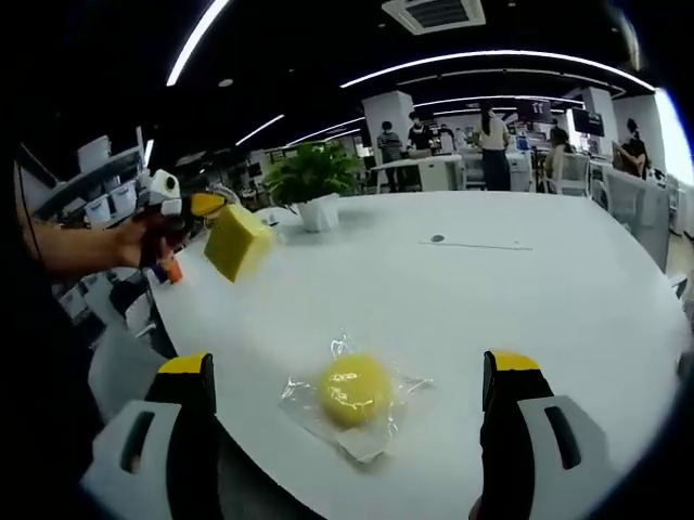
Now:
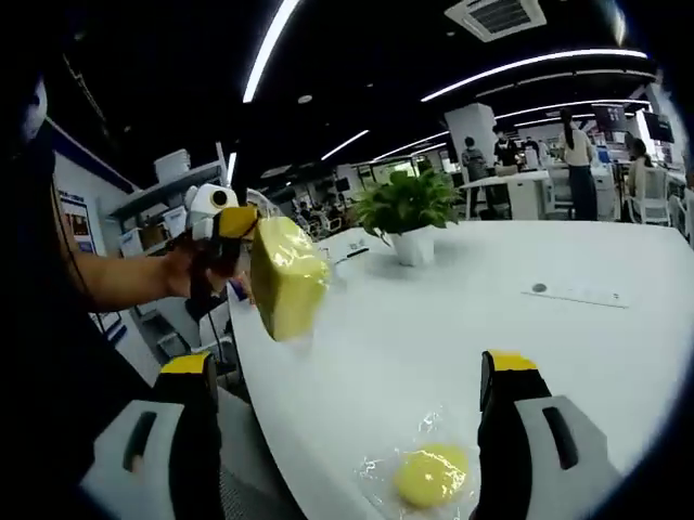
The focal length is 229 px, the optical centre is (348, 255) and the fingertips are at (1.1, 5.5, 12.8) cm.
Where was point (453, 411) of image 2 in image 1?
[363, 334]
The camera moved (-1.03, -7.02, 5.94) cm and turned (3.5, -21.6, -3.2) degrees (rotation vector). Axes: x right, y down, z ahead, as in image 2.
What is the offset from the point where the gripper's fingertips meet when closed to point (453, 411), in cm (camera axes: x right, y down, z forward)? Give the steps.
Same point in image 1: (363, 334)
Lens distortion: too large to triangulate
Depth ≈ 23.5 cm
Right of the camera ≈ 14.4 cm
Down from the camera ≈ 21.5 cm
Offset = (right, down, depth) - fingertips = (14.4, 21.5, 23.5) - (1.1, 5.5, 12.8) = (13.3, 16.0, 10.7) cm
Between the fingers? no
